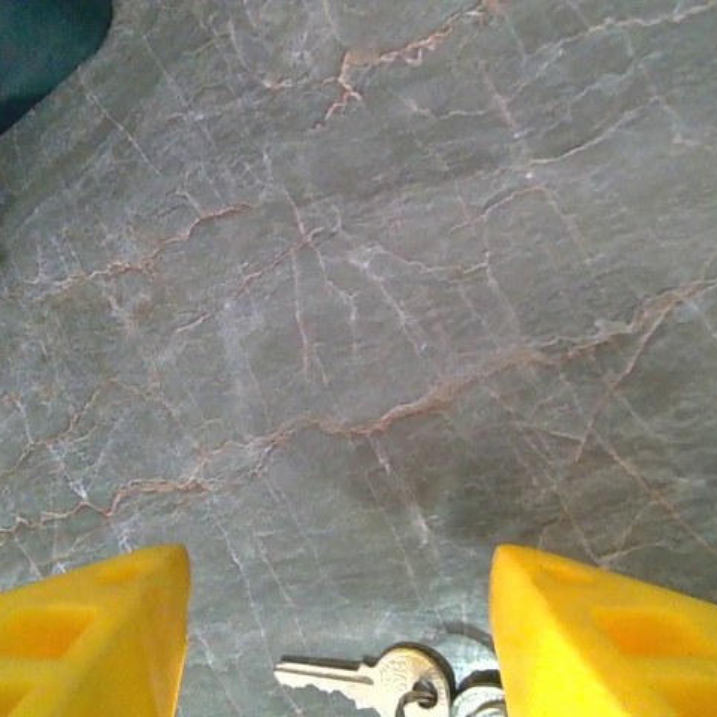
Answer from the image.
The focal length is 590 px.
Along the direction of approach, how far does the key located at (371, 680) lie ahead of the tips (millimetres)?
11
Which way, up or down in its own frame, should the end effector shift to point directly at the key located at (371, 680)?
down
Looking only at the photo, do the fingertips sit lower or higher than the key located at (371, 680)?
higher
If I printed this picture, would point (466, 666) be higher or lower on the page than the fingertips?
lower
